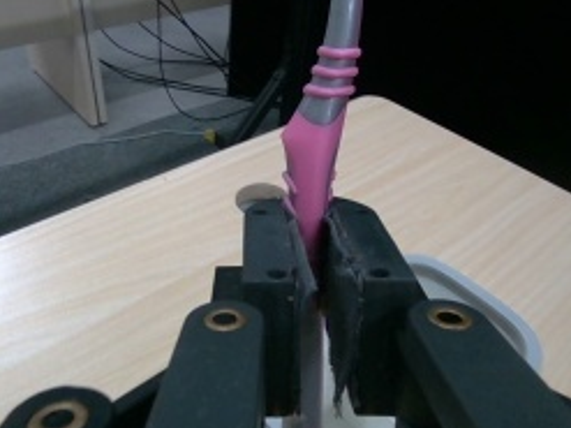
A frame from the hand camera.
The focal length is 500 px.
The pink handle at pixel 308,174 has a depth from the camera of 9 centimetres.
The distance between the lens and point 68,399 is 6 centimetres.
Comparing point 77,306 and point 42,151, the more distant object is point 42,151.
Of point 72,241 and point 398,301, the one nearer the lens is point 398,301.
